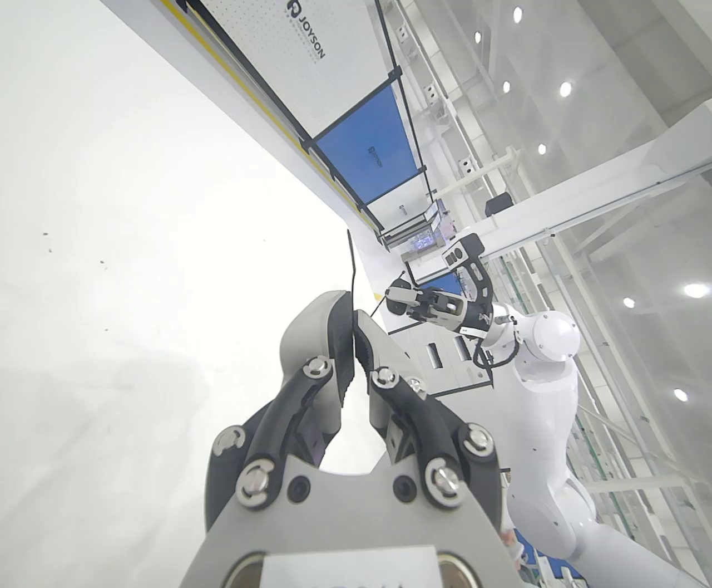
depth from camera for point (540,364)
Answer: 13.8 inches
Guess how far point (578,165) is from the lens.
Answer: 120.4 inches
Can you tell how far point (67,171) is from the camera?
Answer: 6.8 inches
Tell me the distance from the camera to point (601,261).
Answer: 133.2 inches
Which is the closer of the two, point (77,535) or point (248,350)?
Answer: point (77,535)
